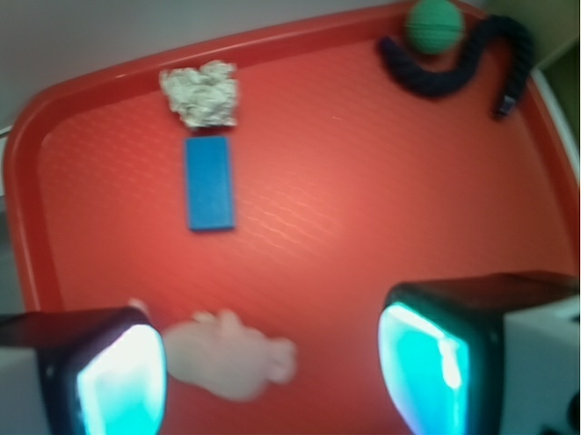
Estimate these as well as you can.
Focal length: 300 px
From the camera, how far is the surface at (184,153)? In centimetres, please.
19.4 cm
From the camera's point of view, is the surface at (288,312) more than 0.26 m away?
nope
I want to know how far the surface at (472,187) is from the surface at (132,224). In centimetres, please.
24.3 cm
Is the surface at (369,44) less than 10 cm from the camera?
nope
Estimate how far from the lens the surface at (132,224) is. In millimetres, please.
196 mm
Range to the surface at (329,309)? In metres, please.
0.196 m
